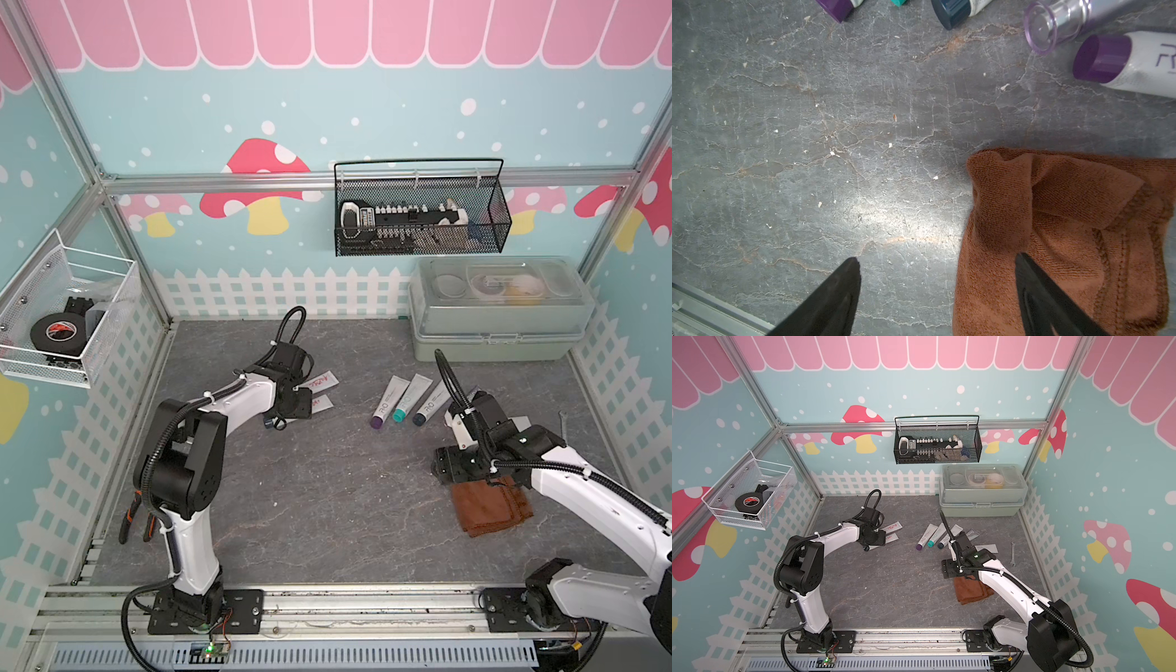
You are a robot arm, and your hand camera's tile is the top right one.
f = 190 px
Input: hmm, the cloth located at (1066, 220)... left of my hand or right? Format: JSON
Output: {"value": "right"}
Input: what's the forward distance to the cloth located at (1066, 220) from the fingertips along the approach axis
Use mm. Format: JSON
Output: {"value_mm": 45}
